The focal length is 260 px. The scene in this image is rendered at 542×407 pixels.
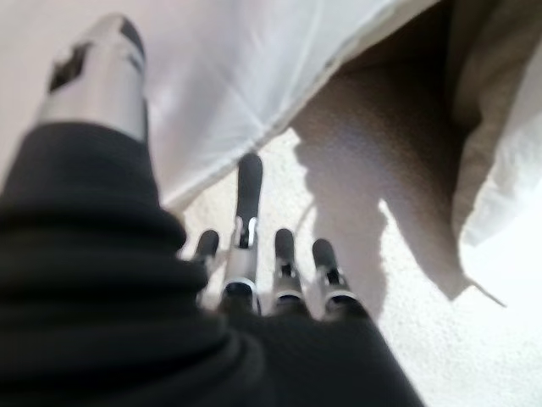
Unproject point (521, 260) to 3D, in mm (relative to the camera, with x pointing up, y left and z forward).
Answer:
(-91, -321, 331)

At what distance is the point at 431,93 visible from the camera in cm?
31.8

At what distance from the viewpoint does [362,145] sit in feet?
0.980

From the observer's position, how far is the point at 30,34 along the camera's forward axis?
9.12 inches

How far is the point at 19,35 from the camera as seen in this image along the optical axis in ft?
0.754

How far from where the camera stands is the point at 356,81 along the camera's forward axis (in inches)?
12.05

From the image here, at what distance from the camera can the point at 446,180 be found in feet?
1.028

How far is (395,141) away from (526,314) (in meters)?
0.269

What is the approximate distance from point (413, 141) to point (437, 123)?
0.037m

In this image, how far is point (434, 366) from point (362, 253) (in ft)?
0.607

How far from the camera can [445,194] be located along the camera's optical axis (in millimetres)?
312

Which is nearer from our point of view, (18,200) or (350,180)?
(18,200)

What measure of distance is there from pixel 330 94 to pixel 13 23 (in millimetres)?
298

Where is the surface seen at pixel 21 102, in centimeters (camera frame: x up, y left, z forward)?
(6.8, 19.2, 22.5)

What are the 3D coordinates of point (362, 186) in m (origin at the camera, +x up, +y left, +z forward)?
(-0.001, -0.117, 0.291)

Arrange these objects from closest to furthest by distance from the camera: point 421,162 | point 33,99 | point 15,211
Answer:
1. point 15,211
2. point 33,99
3. point 421,162

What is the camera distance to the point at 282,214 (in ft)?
0.876

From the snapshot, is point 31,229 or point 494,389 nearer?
point 31,229

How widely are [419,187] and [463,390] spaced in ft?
0.886

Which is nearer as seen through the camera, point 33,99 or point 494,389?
point 33,99

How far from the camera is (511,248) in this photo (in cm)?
32.7

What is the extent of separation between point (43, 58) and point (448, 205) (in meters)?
0.427

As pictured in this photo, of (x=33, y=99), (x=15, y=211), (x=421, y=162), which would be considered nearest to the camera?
(x=15, y=211)
